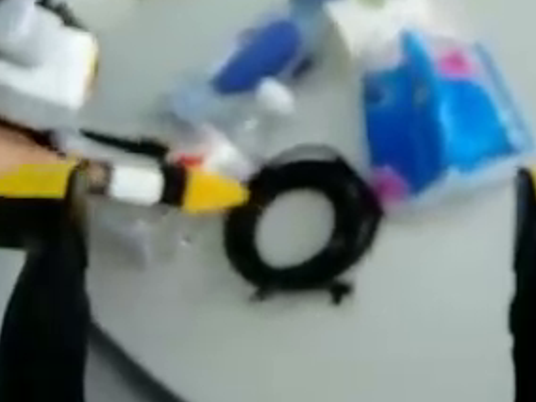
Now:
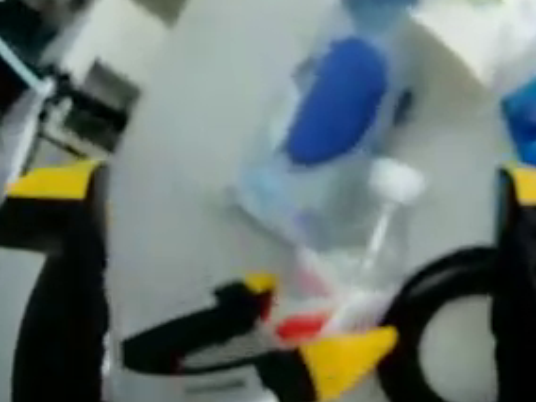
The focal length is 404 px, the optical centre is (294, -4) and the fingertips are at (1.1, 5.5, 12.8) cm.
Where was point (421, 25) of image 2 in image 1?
[330, 18]
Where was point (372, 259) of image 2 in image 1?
[243, 134]
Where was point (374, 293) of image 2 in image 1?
[239, 156]
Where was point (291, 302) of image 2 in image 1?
[186, 145]
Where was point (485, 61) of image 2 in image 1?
[357, 45]
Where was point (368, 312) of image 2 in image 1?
[233, 165]
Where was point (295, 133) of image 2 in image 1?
[223, 72]
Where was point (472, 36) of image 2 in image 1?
[355, 28]
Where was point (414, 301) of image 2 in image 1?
[264, 176]
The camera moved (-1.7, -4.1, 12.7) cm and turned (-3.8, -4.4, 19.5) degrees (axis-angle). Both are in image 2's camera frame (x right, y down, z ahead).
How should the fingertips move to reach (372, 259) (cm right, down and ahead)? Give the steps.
In image 1: (243, 134)
Lens distortion: too large to triangulate
Depth by eye ≈ 18.9 cm
Right of the camera ≈ 4.4 cm
Down from the camera ≈ 14.9 cm
From the fingertips = (right, down, depth) - fingertips = (4.4, 14.9, 18.9) - (1.1, 5.5, 12.8) = (3.3, 9.4, 6.1) cm
Between the fingers? no
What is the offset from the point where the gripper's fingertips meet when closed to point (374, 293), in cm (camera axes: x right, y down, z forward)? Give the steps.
In image 1: (239, 156)
Lens distortion: too large to triangulate
Depth by eye ≈ 15.2 cm
Right of the camera ≈ 3.8 cm
Down from the camera ≈ 14.3 cm
From the fingertips = (right, down, depth) - fingertips = (3.8, 14.3, 15.2) - (1.1, 5.5, 12.8) = (2.7, 8.8, 2.4) cm
Between the fingers? no
